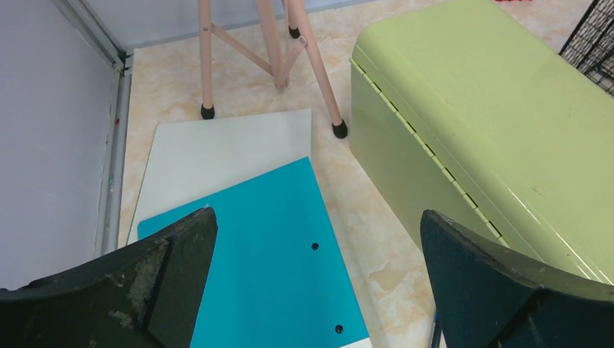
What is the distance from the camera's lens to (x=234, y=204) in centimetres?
43.1

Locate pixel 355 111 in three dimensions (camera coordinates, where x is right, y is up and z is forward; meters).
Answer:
(0.053, 0.068, 0.388)

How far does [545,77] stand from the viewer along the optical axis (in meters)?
0.276

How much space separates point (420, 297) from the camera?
1.277 feet

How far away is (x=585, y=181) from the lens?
22.9 centimetres

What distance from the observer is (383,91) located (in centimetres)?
30.2

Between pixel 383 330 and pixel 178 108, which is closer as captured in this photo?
pixel 383 330

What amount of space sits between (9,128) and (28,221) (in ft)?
0.350

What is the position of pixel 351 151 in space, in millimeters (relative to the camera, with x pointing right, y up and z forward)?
(60, 30, 474)

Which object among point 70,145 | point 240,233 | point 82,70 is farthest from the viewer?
point 82,70

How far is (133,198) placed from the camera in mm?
487

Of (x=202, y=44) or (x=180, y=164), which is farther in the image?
(x=180, y=164)

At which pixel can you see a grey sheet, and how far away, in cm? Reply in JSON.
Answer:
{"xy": [224, 144], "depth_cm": 51.0}

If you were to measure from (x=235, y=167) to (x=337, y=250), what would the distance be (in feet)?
0.635

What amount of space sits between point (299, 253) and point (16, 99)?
37.8 centimetres

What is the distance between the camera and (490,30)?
306 mm

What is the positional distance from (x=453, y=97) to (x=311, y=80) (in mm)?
313

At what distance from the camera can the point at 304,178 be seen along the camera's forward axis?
1.396ft
